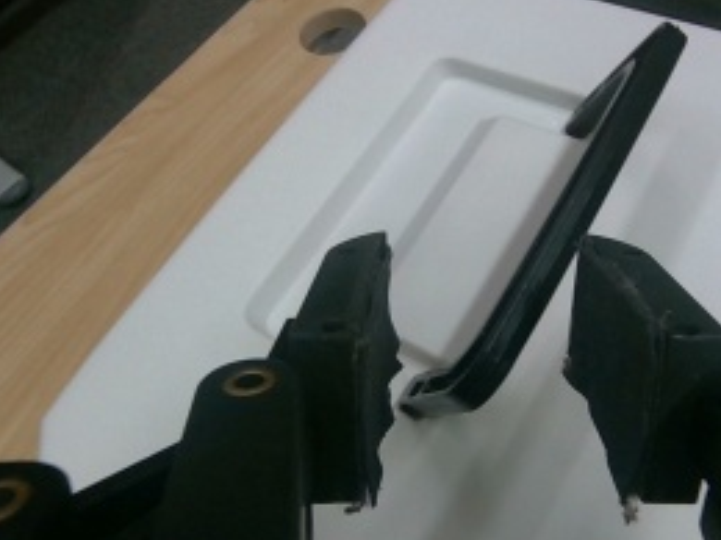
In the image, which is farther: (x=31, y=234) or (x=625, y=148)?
(x=31, y=234)

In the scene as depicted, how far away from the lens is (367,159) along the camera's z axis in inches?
7.40

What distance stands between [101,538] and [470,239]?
12.0 cm

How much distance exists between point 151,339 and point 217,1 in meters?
1.514

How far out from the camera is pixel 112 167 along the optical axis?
42.2cm

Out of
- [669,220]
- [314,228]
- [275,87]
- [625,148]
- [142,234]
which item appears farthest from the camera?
[275,87]

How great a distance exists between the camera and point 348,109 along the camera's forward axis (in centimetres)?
19.7

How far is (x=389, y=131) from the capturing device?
19.1 centimetres

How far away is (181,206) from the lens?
15.36 inches

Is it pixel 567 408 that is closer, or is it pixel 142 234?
pixel 567 408

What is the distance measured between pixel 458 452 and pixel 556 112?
0.361 ft

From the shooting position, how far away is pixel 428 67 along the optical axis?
0.199 m

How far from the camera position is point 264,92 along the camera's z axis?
0.426m

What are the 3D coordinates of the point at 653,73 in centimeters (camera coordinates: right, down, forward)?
(6.8, -4.6, 13.3)

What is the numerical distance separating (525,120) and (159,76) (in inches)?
54.20

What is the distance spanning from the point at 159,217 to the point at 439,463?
0.975 ft

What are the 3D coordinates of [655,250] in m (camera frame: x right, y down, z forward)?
(0.078, -0.005, 0.151)

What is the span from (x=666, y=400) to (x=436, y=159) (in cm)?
12.7

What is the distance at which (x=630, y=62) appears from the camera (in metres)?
0.145

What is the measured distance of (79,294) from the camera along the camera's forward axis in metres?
0.374

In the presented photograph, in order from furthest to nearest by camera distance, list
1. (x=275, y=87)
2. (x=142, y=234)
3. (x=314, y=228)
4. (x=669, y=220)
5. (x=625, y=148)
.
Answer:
(x=275, y=87) → (x=142, y=234) → (x=314, y=228) → (x=669, y=220) → (x=625, y=148)

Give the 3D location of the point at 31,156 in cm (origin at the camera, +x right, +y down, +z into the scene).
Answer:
(-69.6, -24.4, 136.3)

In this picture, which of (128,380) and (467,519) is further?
(128,380)
